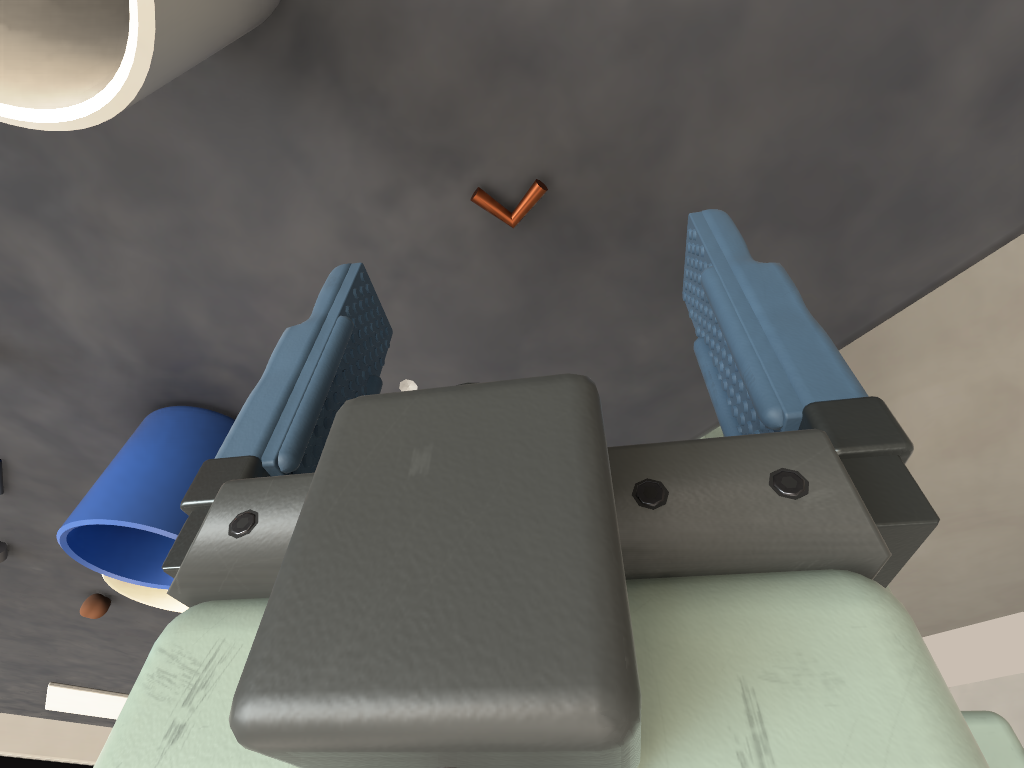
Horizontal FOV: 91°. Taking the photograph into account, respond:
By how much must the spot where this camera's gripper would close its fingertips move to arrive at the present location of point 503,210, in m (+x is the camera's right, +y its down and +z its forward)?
(-0.007, -0.034, 0.038)

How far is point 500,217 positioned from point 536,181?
0.019 m

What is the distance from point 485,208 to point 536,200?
0.065 feet

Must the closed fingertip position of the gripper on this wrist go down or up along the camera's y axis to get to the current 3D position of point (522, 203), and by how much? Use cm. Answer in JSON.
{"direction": "up", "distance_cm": 3.6}

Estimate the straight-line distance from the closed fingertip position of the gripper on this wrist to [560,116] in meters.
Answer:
0.063

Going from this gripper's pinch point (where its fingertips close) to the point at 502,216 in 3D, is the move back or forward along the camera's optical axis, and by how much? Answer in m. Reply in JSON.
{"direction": "forward", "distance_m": 0.038}

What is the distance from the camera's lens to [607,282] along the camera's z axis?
22.0 cm

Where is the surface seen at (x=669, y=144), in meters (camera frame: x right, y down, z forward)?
(0.056, -0.085, 0.178)

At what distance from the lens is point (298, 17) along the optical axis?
0.508 feet

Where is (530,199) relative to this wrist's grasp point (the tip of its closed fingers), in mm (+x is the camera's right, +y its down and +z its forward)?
(3, -37, 33)

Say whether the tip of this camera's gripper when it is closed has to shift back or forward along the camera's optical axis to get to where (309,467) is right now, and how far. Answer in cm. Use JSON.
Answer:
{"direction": "back", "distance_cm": 4.3}

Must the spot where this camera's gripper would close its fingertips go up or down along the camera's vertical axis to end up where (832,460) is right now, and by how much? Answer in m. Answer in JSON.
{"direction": "down", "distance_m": 0.043}

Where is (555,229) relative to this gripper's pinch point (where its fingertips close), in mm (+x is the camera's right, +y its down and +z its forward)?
(13, -30, 48)

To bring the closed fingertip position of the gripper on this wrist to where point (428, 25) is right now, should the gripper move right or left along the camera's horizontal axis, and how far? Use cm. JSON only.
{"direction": "left", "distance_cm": 3.0}

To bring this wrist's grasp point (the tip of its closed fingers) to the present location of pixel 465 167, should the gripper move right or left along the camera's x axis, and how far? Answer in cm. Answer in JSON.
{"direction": "left", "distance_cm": 2.1}

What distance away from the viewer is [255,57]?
16.3 centimetres

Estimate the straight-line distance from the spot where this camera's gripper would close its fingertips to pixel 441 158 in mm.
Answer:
65

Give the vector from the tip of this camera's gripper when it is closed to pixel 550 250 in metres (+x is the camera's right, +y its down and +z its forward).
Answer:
(0.012, -0.023, 0.054)

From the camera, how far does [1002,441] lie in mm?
1427
